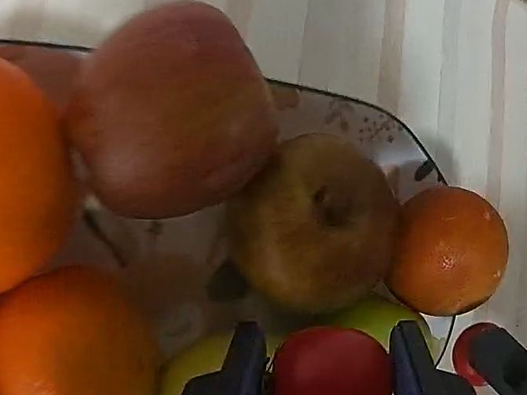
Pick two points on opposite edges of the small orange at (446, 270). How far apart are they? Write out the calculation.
Physical size ≈ 5.2 cm
Endpoints: (436, 316), (464, 189)
Size in pixels = √((464 − 436)² + (316 − 189)²) = 130 px
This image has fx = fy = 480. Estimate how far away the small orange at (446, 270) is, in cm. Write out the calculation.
Depth = focal length × physical size ÷ size in pixels = 480 × 5.2 ÷ 130 = 19.2 cm
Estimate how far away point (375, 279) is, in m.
0.175
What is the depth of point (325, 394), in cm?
10.3
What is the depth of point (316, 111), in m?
0.199
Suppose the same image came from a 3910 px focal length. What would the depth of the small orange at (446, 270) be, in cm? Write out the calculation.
Depth = focal length × physical size ÷ size in pixels = 3910 × 5.2 ÷ 130 = 156.4 cm
